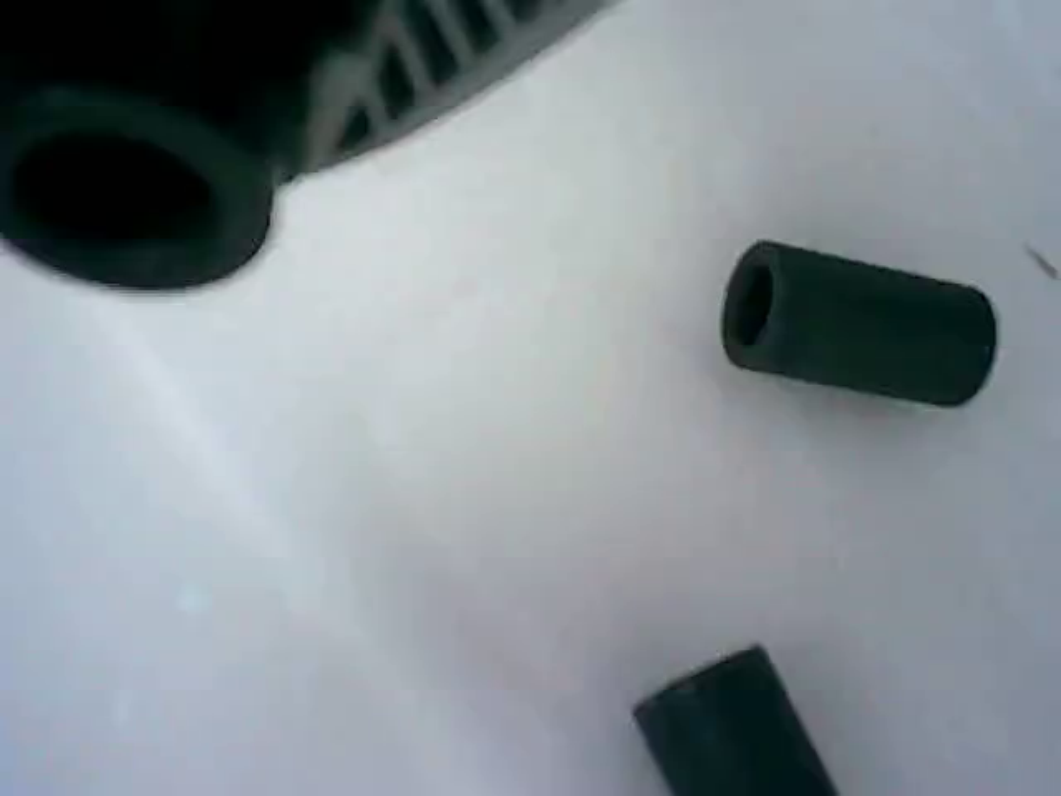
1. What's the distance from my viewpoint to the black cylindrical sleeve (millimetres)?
109 mm
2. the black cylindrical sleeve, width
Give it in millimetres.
19 mm
